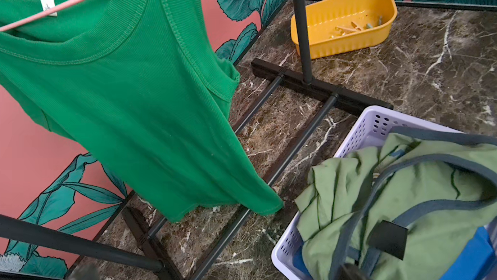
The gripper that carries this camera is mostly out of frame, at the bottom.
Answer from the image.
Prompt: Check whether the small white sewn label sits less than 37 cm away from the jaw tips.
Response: Yes

